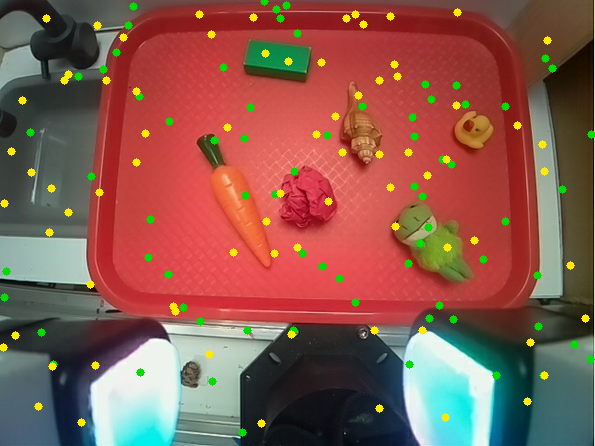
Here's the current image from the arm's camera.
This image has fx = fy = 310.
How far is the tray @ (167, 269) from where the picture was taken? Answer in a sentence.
It's about 0.287 m away.
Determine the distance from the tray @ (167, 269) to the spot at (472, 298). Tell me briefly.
0.283 m
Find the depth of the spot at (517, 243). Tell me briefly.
Roughly 0.272 m.
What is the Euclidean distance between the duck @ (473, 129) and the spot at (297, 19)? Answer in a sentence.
It's about 0.202 m.
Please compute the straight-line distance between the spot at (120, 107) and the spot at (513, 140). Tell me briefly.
Just about 0.392 m.
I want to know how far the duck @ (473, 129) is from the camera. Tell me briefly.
0.275 m or so.
